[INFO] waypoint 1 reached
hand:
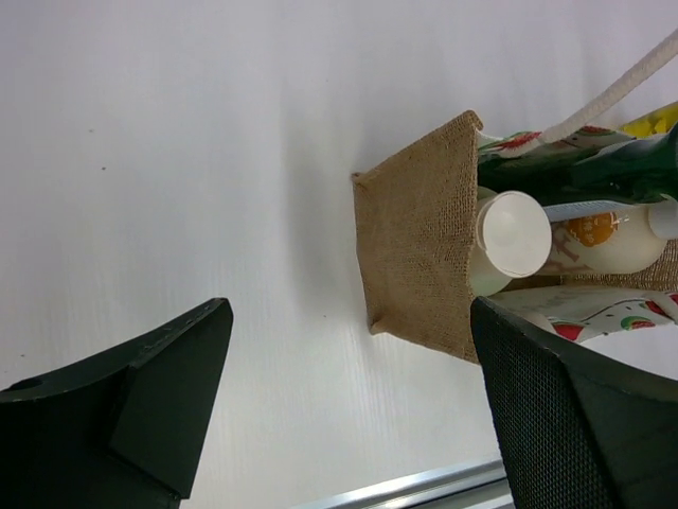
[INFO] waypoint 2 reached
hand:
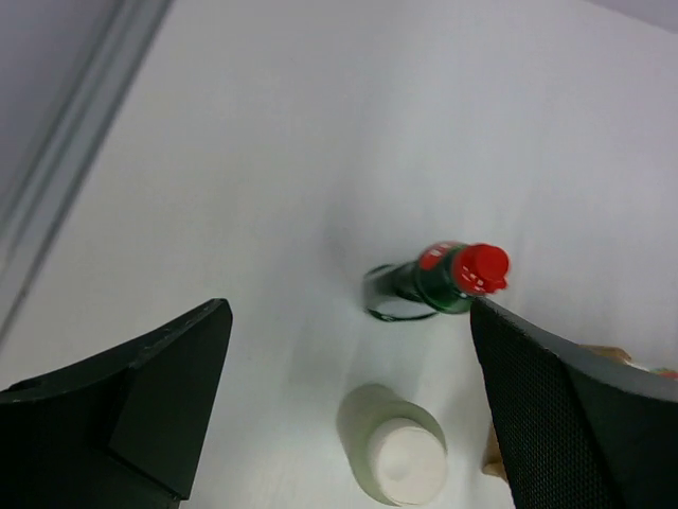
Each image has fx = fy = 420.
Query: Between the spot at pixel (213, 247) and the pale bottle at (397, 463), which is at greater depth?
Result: the spot at pixel (213, 247)
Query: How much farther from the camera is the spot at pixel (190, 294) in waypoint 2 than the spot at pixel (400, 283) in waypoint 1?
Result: 120 millimeters
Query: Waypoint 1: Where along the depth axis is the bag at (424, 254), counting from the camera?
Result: about 249 millimeters
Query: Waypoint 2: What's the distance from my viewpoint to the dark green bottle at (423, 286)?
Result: about 275 millimeters
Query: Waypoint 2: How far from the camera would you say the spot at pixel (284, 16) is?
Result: about 481 millimeters
